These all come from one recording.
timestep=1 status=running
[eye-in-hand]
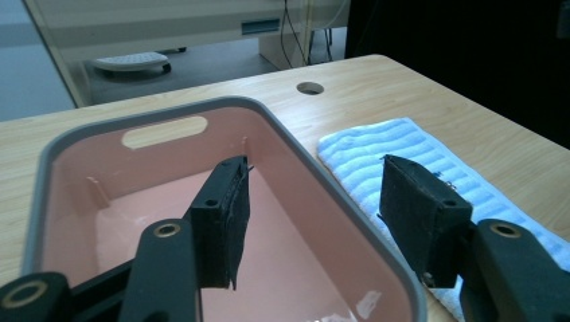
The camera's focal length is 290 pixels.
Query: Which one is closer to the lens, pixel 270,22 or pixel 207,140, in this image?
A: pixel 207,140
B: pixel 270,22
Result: A: pixel 207,140
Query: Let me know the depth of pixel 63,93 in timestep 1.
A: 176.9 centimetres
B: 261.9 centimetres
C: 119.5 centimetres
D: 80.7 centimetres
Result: C: 119.5 centimetres
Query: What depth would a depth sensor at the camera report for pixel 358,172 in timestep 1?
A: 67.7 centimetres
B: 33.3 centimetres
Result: B: 33.3 centimetres
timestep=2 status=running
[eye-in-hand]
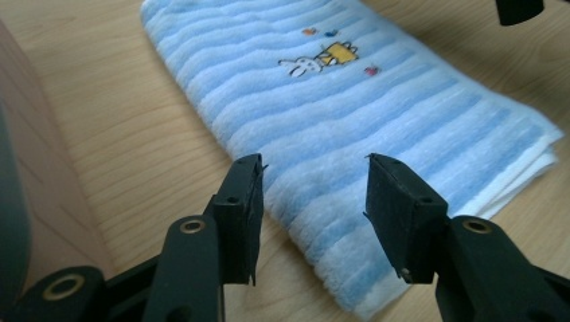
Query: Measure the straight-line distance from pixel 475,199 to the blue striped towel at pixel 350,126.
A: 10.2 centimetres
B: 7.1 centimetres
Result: B: 7.1 centimetres
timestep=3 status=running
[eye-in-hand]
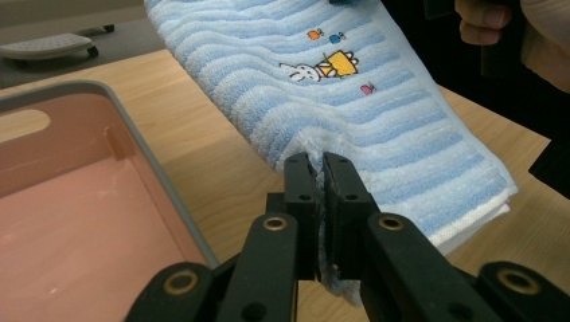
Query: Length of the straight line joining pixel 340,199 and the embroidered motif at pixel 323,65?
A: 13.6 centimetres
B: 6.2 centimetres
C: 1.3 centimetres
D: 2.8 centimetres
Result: A: 13.6 centimetres
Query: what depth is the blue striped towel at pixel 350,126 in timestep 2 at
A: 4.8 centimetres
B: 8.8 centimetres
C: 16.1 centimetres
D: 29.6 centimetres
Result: C: 16.1 centimetres
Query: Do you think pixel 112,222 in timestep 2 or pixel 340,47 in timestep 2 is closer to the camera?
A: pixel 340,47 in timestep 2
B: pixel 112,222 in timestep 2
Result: B: pixel 112,222 in timestep 2
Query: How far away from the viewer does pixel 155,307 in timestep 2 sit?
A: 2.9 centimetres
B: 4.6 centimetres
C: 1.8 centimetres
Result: B: 4.6 centimetres
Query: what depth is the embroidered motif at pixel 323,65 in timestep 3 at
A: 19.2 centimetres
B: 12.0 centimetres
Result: A: 19.2 centimetres
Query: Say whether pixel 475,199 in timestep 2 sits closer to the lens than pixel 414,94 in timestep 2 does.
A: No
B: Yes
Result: B: Yes
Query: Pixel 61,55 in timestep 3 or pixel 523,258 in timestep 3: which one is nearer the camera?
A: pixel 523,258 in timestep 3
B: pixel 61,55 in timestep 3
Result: A: pixel 523,258 in timestep 3
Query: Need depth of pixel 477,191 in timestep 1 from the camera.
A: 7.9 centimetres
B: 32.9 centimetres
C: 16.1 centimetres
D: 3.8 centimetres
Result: B: 32.9 centimetres
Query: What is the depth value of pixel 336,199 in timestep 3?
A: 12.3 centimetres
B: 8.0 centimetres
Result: B: 8.0 centimetres
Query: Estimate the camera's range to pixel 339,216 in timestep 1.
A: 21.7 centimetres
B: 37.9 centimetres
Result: A: 21.7 centimetres
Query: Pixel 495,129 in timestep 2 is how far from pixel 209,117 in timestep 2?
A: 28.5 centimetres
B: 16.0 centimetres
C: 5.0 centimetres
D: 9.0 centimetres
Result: B: 16.0 centimetres
